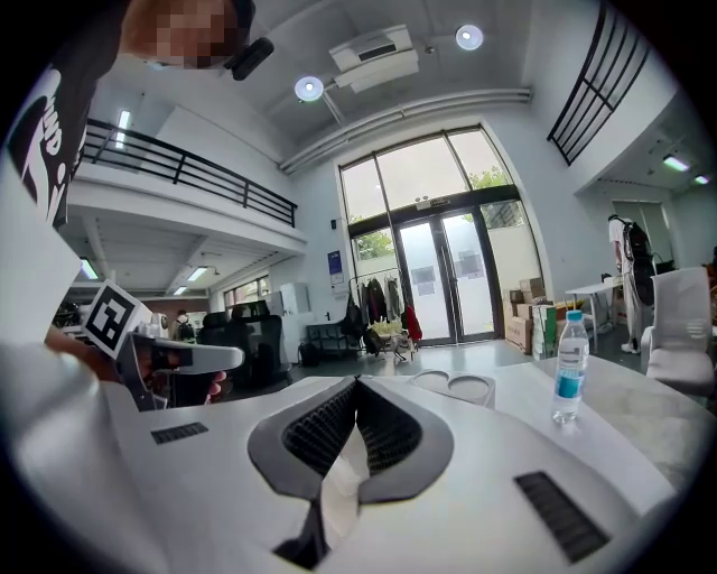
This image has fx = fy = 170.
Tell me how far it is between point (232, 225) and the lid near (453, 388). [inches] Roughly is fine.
approx. 122in
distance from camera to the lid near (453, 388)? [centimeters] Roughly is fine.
approx. 32cm
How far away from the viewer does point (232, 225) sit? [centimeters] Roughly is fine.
approx. 216cm
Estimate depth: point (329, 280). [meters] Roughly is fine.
approx. 3.35m
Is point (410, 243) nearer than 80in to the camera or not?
no
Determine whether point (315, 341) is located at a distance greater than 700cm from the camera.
no
